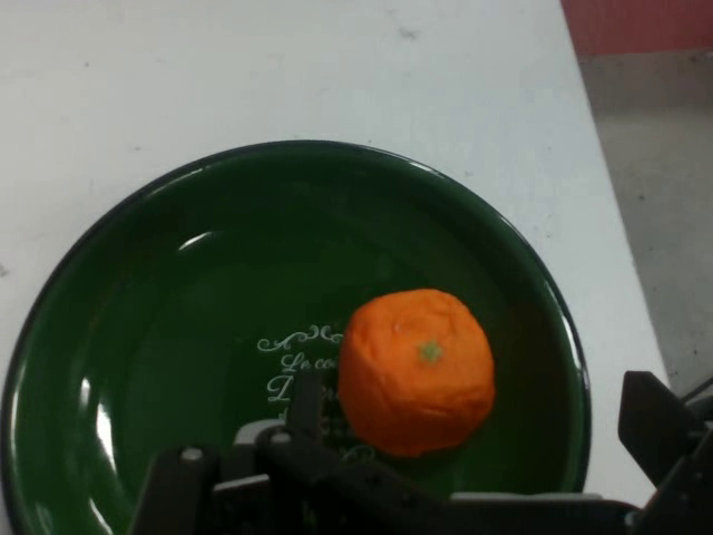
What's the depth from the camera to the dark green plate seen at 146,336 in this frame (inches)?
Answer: 11.4
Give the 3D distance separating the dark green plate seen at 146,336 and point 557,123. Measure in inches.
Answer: 8.9
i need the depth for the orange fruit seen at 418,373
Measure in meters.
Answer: 0.239
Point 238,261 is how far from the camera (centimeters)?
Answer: 30.7
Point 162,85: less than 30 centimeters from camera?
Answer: no
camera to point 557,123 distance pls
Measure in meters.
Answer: 0.346
